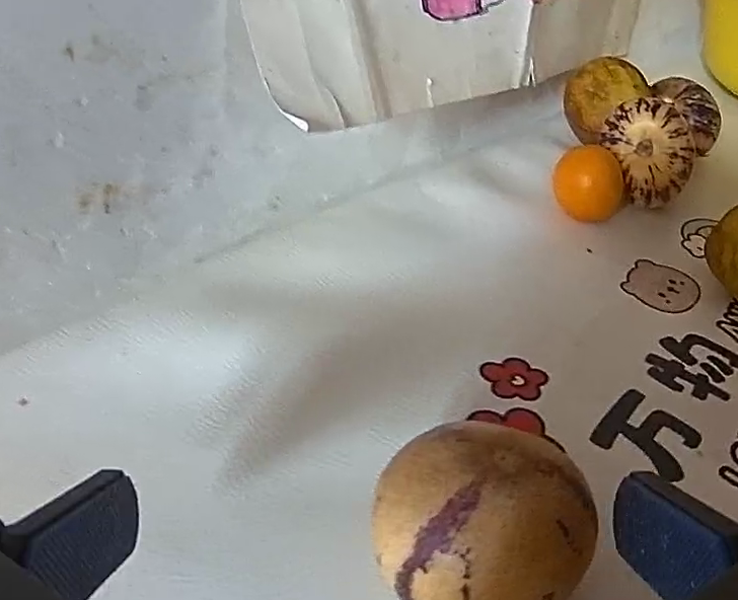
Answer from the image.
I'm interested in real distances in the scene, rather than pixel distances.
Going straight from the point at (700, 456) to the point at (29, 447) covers 196 mm.
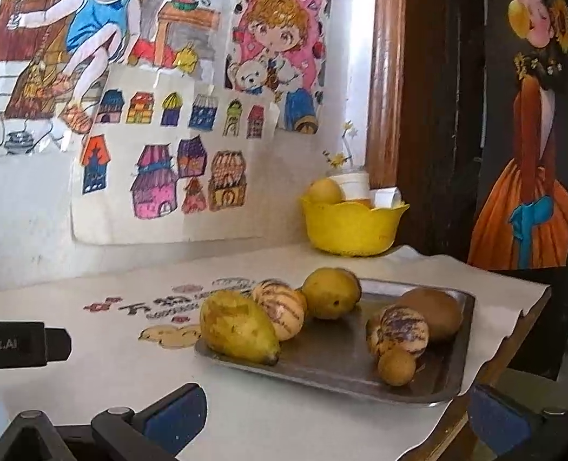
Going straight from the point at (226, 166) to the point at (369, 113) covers 351 mm.
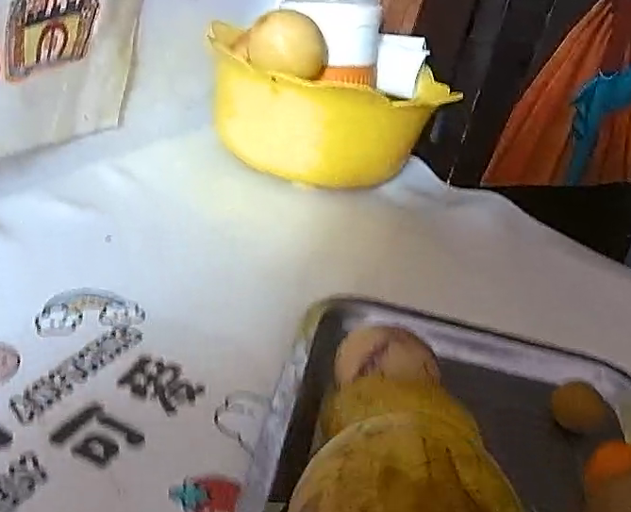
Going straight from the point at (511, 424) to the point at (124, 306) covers 209 mm.
